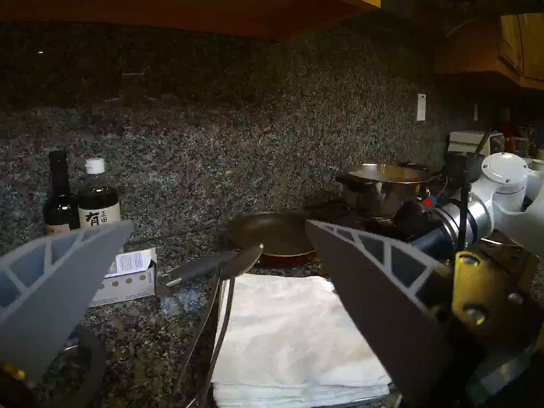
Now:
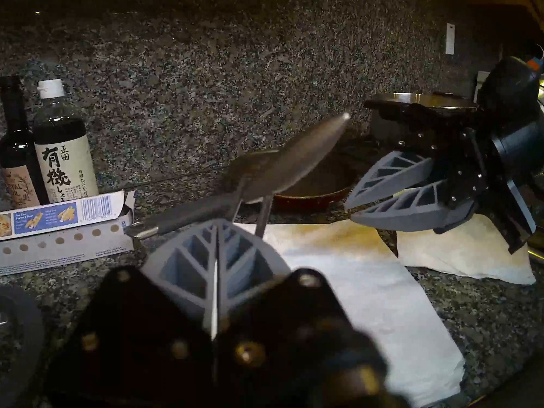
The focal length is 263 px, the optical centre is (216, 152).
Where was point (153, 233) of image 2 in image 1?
[177, 283]
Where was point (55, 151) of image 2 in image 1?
[97, 215]
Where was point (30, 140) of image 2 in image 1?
[72, 204]
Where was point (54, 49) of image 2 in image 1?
[93, 129]
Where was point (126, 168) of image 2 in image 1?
[141, 225]
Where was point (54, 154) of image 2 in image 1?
[95, 217]
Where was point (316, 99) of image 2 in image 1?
[299, 167]
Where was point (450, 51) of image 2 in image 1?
[422, 118]
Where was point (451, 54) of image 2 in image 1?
[422, 120]
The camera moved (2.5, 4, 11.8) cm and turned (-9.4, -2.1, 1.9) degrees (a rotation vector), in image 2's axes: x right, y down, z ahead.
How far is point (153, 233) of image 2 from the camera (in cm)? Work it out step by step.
Same point in image 1: (177, 283)
Lens distortion: small
Corrected for the turn = (177, 283) rotated by (9.4, 2.1, -1.9) degrees = (192, 233)
Parallax in x = 192 - 153 = 39 px
Pixels from centre = 192 - 216 = -24 px
Depth = (focal length × move right - pixels from centre × move ahead) / parallax = (263 × 2.5 - (-24) × 11.8) / 39 = (657.5 - (-283.2)) / 39 = 940.7 / 39 = 24.1 cm
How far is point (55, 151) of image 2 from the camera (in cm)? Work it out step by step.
Same point in image 1: (97, 215)
Lens distortion: too large to triangulate
Estimated depth ≈ 31.3 cm
